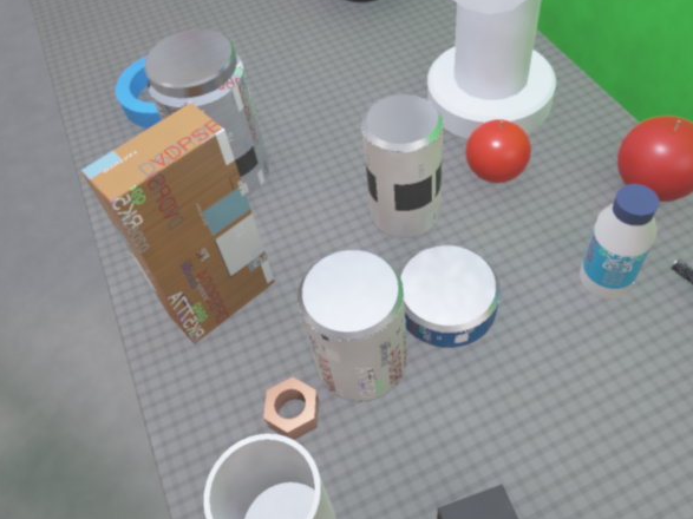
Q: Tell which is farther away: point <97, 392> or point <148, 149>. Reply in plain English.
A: Farther: point <97, 392>
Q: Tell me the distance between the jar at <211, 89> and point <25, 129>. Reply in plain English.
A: Estimated: 1.730 metres.
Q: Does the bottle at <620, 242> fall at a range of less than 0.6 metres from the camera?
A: Yes
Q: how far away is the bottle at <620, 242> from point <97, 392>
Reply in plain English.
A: Just about 1.280 metres.
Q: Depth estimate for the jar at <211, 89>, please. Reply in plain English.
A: The jar at <211, 89> sits about 0.545 metres away.
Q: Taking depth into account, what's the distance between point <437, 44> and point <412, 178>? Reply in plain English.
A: 0.302 metres
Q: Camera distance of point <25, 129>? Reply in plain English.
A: Estimated at 2.016 metres.
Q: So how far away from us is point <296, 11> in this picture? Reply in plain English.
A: About 0.835 metres.
